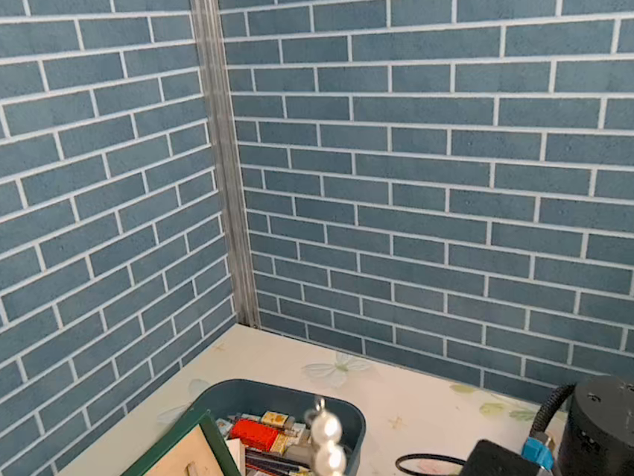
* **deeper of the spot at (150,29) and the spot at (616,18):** The spot at (150,29).
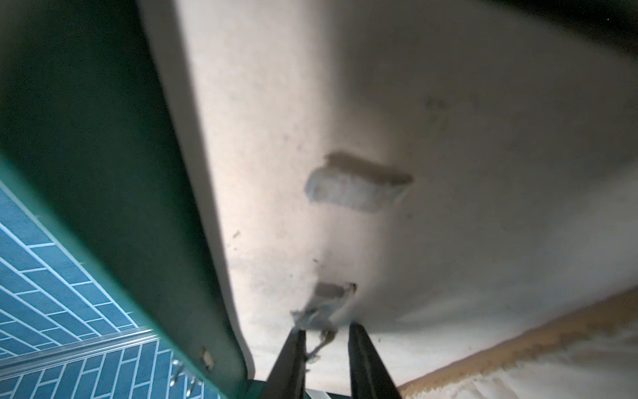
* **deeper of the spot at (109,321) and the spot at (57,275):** The spot at (109,321).
